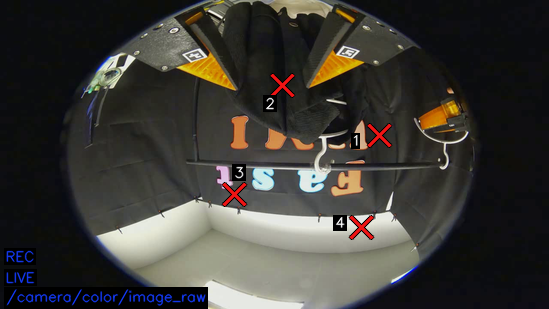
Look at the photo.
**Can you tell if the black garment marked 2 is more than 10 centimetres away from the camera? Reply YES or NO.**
YES

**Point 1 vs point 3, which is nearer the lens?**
point 1

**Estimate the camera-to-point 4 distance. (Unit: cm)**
156.9

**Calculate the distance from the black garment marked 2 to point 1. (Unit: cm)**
110.9

